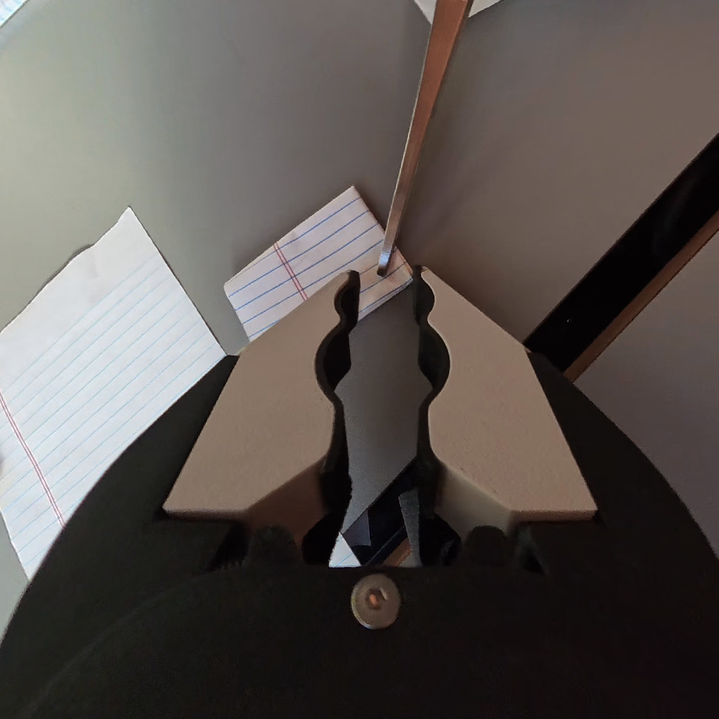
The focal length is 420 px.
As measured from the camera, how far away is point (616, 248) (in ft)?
0.435

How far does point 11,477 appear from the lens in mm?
206

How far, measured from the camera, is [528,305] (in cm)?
14.0

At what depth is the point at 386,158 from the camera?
156 millimetres

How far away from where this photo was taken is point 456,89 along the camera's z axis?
148mm

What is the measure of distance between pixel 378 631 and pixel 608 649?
0.084 feet

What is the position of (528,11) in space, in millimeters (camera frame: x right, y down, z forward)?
(66, -134, 140)

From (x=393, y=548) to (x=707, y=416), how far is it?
0.111 m

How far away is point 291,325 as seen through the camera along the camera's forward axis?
10.6 cm

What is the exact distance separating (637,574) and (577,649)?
1.6 centimetres

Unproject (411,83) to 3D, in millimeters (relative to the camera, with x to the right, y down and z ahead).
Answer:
(21, -112, 154)

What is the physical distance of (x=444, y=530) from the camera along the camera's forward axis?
0.148 meters

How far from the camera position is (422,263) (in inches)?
5.97

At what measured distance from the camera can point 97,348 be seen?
194 mm

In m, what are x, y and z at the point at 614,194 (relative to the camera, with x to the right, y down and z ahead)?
(0.089, -0.057, 0.131)

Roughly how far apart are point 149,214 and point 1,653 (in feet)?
0.572
